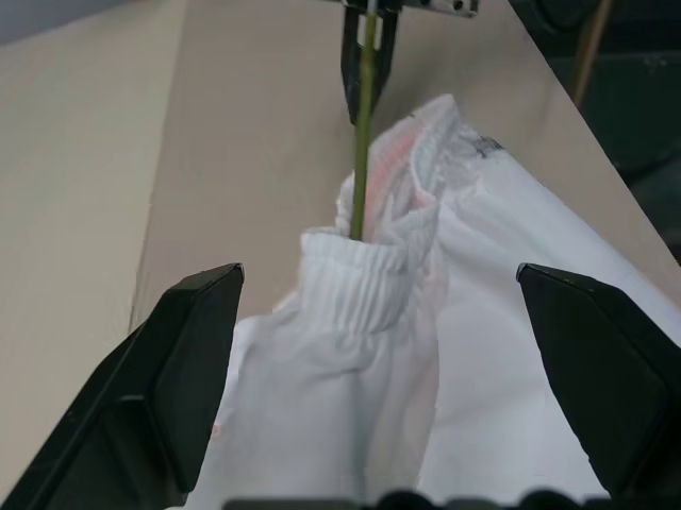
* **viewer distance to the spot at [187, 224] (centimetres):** 36.9
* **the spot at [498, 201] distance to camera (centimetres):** 29.0
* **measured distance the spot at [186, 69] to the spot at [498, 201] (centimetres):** 41.5
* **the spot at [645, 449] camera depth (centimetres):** 6.3
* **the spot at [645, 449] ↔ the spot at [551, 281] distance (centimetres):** 3.7
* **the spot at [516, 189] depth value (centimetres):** 28.8
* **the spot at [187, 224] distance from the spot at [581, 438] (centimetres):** 34.7
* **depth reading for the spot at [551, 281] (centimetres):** 9.1
